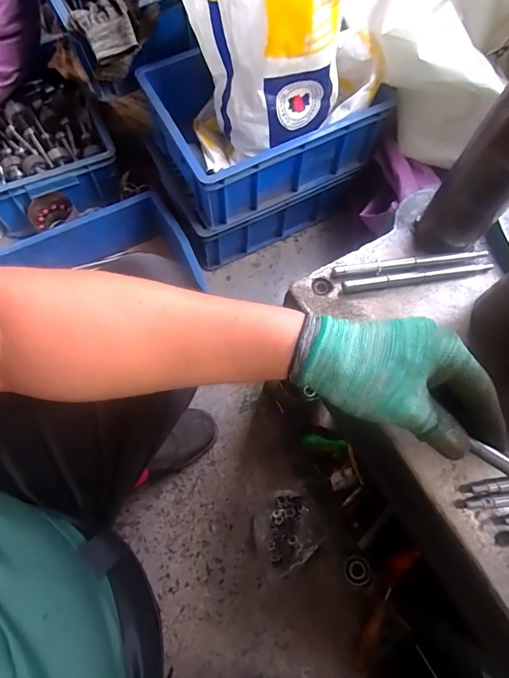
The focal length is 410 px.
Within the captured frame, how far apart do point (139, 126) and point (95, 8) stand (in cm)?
25.7

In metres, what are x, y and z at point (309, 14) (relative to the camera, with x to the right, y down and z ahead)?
(0.077, -0.451, 0.577)

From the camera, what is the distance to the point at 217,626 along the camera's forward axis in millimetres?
711

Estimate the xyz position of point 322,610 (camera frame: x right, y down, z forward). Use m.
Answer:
(0.117, 0.472, 0.719)

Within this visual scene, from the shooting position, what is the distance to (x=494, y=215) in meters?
0.39

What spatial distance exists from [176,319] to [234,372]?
0.191 ft

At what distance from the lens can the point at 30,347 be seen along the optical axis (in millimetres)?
305

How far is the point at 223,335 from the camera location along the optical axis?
0.987 feet

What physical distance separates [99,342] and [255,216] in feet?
1.93

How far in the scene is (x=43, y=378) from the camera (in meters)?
0.32

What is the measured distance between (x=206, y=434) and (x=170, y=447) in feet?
0.23

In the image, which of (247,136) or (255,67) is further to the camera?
(247,136)

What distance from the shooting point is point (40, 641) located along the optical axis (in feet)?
0.90

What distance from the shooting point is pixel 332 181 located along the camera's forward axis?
2.831 ft

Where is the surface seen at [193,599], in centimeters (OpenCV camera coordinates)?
(-10.7, 45.3, 72.2)

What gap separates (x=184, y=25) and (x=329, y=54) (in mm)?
270

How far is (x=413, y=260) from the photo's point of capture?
0.44 m

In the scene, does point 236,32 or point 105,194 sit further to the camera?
point 105,194

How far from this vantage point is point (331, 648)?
0.70m

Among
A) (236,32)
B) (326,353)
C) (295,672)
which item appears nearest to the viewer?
(326,353)

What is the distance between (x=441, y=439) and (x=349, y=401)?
0.228ft

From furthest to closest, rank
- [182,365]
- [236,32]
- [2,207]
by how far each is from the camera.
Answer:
[2,207] → [236,32] → [182,365]

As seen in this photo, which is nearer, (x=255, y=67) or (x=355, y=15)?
(x=255, y=67)
